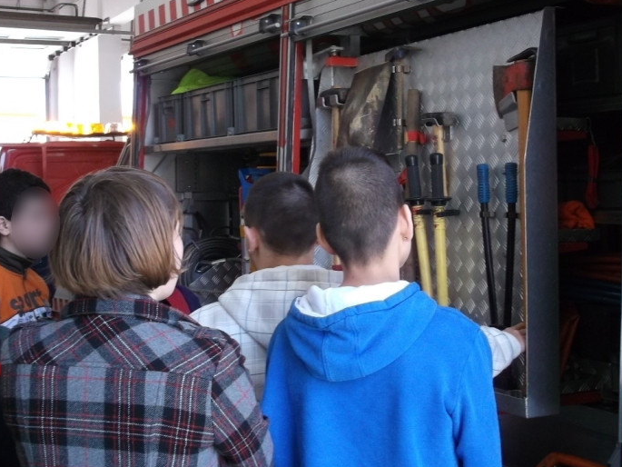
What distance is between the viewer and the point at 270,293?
6.70 feet

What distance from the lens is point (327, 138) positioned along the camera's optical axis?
3.66 metres

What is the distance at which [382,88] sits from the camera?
10.7ft

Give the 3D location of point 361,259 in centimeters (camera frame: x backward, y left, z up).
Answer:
(-168, -10, -5)

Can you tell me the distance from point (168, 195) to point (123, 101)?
34.6ft

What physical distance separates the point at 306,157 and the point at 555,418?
1.80 metres

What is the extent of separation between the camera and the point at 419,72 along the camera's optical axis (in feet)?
10.4

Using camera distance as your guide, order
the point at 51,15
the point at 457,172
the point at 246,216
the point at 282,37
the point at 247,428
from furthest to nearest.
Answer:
the point at 51,15 → the point at 282,37 → the point at 457,172 → the point at 246,216 → the point at 247,428

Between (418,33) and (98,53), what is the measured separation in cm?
850

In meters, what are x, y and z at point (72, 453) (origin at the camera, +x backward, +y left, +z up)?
(-1.41, 0.41, -0.38)

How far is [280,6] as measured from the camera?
3.67m

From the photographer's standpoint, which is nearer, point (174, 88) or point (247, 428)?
point (247, 428)

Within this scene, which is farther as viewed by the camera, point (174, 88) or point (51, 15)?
point (51, 15)

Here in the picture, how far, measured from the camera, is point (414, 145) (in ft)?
10.2

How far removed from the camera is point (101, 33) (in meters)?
10.5

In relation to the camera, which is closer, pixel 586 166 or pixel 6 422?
pixel 6 422

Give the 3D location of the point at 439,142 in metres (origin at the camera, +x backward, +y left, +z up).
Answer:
(-2.97, -0.46, 0.33)

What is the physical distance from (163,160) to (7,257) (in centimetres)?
214

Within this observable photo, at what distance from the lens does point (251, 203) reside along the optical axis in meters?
2.17

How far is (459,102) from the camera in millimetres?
2962

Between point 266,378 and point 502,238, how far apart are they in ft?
4.13

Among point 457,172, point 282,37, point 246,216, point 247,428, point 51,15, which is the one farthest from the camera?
point 51,15

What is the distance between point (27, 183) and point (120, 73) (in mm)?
8607
